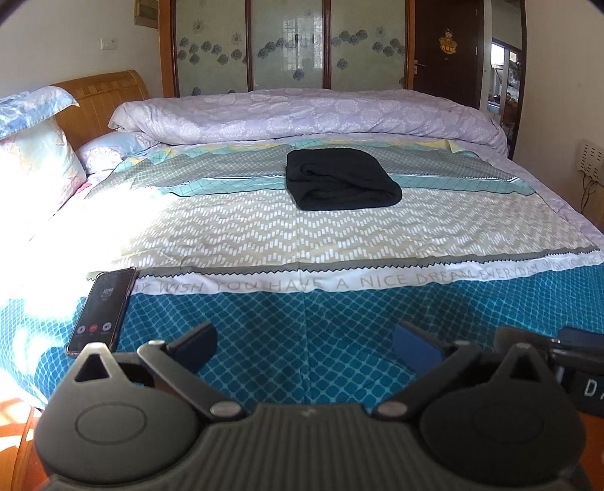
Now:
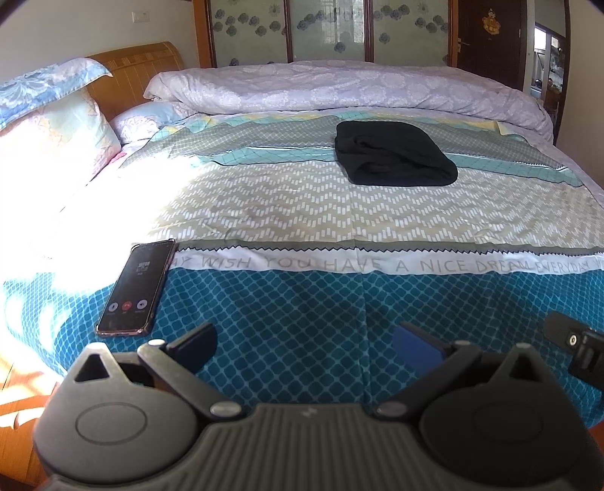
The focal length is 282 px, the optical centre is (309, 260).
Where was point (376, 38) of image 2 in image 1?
[334, 64]
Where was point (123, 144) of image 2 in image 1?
[88, 174]
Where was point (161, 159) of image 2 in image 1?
[124, 190]
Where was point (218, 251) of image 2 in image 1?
[174, 277]
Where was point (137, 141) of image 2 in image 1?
[102, 171]
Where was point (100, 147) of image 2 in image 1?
[67, 177]
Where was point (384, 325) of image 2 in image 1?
[324, 337]
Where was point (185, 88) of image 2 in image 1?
[148, 119]
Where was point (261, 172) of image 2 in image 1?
[215, 202]
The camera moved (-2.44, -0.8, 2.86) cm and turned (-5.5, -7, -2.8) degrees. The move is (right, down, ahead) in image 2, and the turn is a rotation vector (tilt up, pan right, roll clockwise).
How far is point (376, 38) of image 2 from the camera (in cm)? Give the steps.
In image 1: (334, 64)
Lens distortion: too large to triangulate
Depth by eye ≈ 166.9 cm
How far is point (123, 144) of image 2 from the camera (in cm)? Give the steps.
In image 1: (88, 174)
Lens distortion: too large to triangulate
Depth by eye ≈ 83.7 cm
